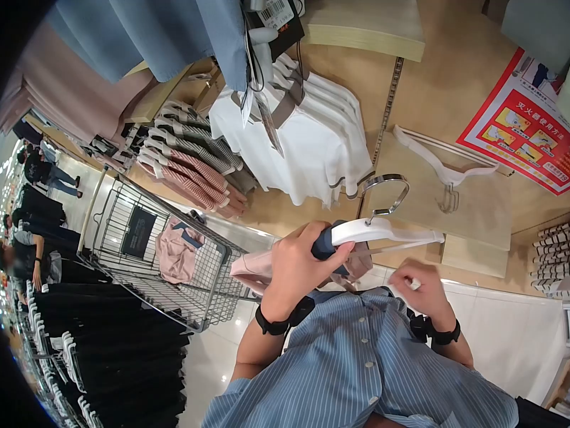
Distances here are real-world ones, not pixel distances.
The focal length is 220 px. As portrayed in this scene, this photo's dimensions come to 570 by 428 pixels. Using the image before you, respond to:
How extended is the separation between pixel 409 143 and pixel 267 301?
26.18 inches

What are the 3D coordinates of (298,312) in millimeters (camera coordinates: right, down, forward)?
(19, 166, 343)

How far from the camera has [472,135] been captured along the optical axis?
1.659ft

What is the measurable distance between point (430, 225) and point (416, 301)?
0.399 meters

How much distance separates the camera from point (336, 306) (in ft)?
1.677

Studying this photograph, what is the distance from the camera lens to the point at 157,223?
1.146 meters

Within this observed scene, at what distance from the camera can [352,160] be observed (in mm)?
591

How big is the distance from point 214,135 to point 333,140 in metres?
0.478

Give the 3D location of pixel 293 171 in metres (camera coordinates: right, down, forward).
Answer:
(0.031, -0.163, 0.830)

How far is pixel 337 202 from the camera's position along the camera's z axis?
46.88 inches

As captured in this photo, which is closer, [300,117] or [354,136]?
[300,117]

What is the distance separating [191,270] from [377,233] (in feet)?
3.636

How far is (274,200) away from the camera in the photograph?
5.060 ft

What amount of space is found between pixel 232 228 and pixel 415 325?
1528 millimetres

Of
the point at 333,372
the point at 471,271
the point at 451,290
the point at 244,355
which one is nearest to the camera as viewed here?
the point at 333,372

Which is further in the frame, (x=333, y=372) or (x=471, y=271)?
(x=471, y=271)

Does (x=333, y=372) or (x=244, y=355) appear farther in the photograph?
(x=244, y=355)

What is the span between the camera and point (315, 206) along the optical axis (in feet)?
4.680

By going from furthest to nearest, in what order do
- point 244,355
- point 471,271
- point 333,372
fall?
1. point 471,271
2. point 244,355
3. point 333,372

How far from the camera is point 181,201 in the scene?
183.6 cm

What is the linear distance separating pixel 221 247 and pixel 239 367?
46.7 centimetres

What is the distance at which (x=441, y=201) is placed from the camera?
22.59 inches

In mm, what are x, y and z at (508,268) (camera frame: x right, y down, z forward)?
(1586, 412, 911)
